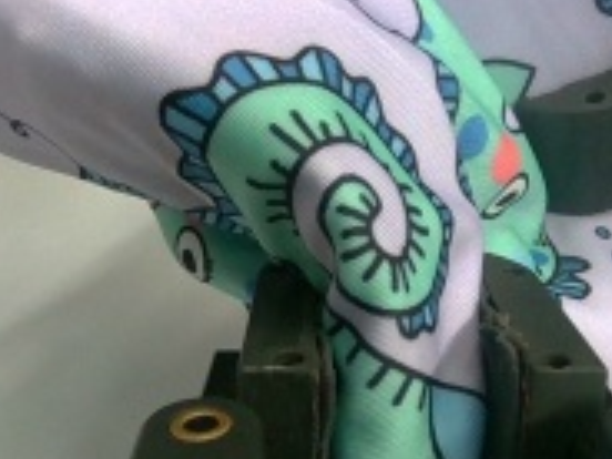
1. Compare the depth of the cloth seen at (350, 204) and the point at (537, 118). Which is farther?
The point at (537, 118).
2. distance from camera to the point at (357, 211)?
7 centimetres.
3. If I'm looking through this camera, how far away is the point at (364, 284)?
7 centimetres.
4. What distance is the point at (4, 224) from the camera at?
25 centimetres.
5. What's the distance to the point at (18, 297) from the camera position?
23 centimetres.
